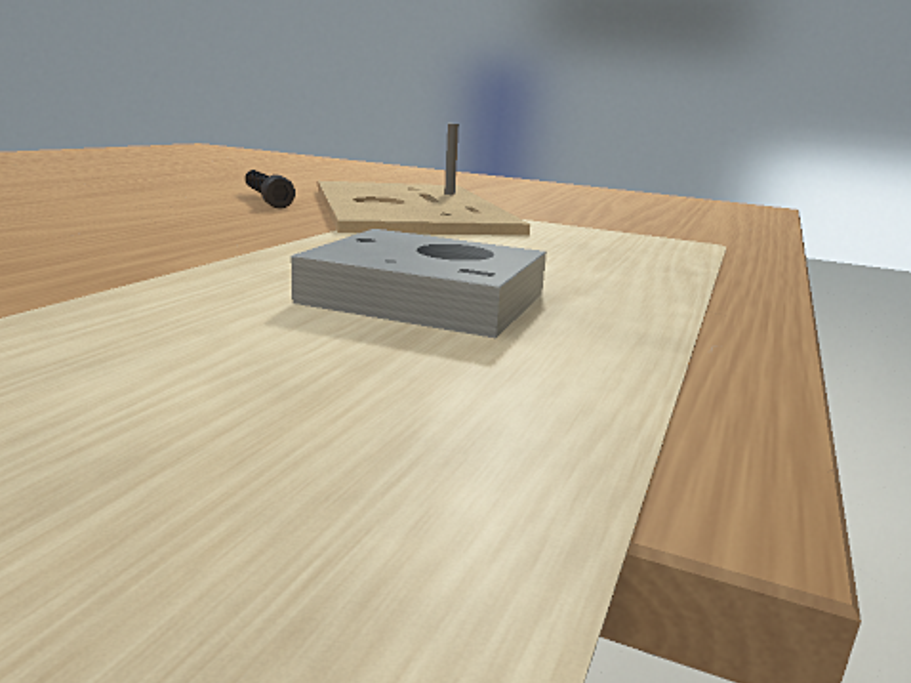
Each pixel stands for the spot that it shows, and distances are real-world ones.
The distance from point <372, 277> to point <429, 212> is 24 cm.
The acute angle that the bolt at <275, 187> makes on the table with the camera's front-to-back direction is 30°.
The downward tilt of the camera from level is 19°.
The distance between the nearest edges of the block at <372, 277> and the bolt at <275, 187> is 21 cm.
